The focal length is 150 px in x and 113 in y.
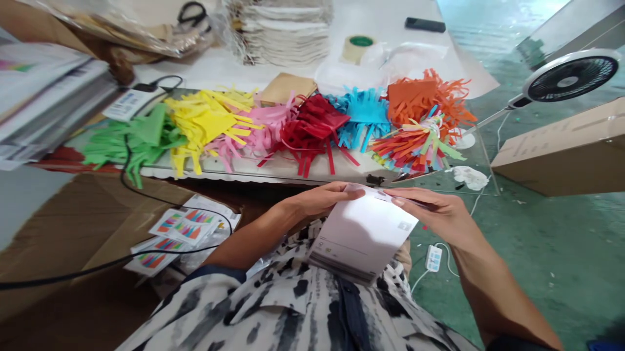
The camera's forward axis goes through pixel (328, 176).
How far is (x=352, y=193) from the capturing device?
0.893 ft

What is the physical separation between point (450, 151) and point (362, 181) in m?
0.213

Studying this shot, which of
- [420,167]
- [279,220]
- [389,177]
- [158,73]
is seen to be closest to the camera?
[279,220]

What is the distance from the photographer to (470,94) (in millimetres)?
453

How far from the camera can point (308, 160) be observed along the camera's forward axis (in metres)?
0.357

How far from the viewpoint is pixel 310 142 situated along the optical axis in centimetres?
38.2

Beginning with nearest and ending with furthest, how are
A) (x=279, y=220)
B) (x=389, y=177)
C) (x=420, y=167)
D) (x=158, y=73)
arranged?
(x=279, y=220), (x=420, y=167), (x=389, y=177), (x=158, y=73)

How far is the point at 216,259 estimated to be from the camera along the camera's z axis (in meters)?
0.264

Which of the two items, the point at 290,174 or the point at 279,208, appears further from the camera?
the point at 290,174

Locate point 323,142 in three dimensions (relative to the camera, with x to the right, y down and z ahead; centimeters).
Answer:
(-1.3, -10.9, 37.4)

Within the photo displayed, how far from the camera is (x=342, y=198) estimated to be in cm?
26.4

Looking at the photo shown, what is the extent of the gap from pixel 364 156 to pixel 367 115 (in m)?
0.141

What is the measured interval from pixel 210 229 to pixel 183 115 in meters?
0.721

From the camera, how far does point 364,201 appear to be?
0.288m

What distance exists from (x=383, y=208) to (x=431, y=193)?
0.086m

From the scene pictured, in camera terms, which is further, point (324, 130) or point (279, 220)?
point (324, 130)

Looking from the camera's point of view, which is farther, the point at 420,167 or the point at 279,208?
the point at 420,167

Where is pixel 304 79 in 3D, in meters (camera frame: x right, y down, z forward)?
(-0.073, -0.389, 0.466)

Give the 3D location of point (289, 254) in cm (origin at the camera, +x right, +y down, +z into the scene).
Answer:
(-10.9, 29.4, 43.4)

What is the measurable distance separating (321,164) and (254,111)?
24.8 cm

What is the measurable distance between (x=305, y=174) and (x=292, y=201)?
0.104 m

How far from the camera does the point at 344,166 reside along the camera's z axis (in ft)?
1.206

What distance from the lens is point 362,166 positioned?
0.370m
